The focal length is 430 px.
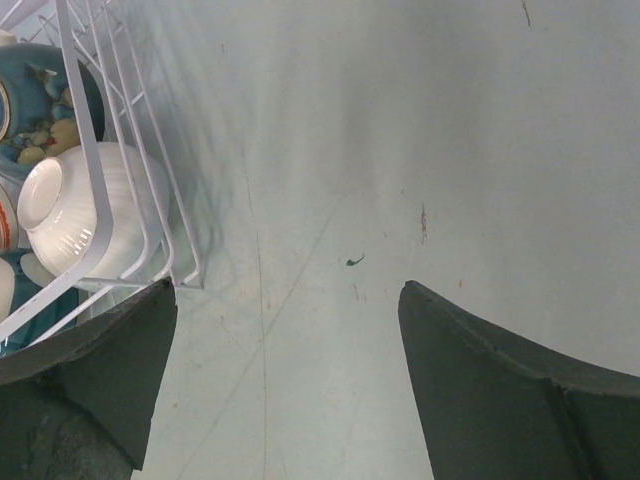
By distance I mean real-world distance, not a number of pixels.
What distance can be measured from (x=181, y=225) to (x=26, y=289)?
0.401ft

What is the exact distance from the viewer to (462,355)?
98 mm

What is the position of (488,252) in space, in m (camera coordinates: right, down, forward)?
(0.088, 0.007, 0.232)

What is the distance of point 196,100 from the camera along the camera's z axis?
1.234 feet

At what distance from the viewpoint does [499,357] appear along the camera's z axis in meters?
0.085

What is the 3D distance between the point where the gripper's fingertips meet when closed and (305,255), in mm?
134

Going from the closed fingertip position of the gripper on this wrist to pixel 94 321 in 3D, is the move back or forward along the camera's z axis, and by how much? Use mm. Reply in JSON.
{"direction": "back", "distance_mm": 49}

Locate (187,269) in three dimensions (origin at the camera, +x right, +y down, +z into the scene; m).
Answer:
(-0.102, 0.023, 0.325)

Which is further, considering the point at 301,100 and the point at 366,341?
the point at 301,100

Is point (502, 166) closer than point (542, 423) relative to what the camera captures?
No

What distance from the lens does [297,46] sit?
33.7cm

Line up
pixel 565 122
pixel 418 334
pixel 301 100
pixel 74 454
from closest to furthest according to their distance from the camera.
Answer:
pixel 74 454
pixel 418 334
pixel 565 122
pixel 301 100

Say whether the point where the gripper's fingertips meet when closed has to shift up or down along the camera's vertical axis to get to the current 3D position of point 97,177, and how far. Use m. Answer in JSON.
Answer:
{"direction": "up", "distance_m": 0.050}

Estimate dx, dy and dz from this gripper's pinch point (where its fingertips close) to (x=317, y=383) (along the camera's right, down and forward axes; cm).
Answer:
(1.0, 6.8, 10.5)

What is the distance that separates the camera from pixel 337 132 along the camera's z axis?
0.975 feet

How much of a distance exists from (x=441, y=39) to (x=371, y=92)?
0.176 feet

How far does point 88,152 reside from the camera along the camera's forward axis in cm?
23.2

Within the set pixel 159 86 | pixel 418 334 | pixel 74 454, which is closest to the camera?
pixel 74 454

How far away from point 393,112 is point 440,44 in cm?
5.2

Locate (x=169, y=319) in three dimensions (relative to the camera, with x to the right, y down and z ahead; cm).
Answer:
(-5.0, 2.6, 13.9)

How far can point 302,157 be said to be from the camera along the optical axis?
0.305 m

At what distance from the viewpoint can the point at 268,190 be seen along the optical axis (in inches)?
12.25

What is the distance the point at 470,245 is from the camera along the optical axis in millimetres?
237

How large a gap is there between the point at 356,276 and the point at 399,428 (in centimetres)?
8.6

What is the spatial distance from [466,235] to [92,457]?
0.206 metres

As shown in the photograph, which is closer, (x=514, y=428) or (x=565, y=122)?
(x=514, y=428)

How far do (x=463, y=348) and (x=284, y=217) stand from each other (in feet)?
0.699
